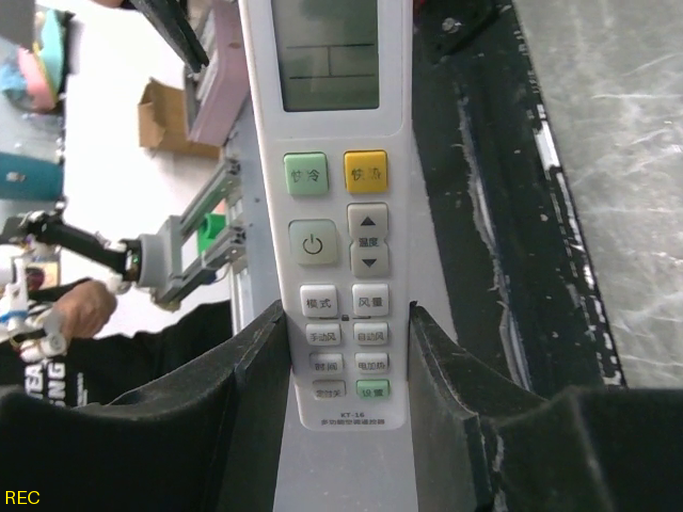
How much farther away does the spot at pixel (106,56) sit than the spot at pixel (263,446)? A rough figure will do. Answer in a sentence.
In this image, the spot at pixel (106,56) is behind the spot at pixel (263,446) by roughly 105 inches.
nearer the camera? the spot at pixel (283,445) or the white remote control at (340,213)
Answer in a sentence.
Between the white remote control at (340,213) and the spot at pixel (283,445), the nearer to the camera turns out to be the white remote control at (340,213).
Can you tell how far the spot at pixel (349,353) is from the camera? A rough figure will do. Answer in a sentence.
Looking through the camera, the spot at pixel (349,353) is about 5 inches away.
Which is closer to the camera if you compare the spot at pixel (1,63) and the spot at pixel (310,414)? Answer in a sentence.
Looking at the spot at pixel (1,63) and the spot at pixel (310,414), the camera sits closer to the spot at pixel (310,414).
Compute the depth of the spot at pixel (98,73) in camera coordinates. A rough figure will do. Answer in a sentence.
Along the camera's viewing axis, the spot at pixel (98,73) is 107 inches out.
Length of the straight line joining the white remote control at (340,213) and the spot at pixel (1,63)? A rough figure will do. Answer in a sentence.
The segment joining the white remote control at (340,213) and the spot at pixel (1,63) has a length of 134 inches.
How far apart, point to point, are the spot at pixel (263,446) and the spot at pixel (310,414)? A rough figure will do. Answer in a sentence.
distance from the spot at pixel (263,446) to the spot at pixel (310,414) is roughly 2 inches
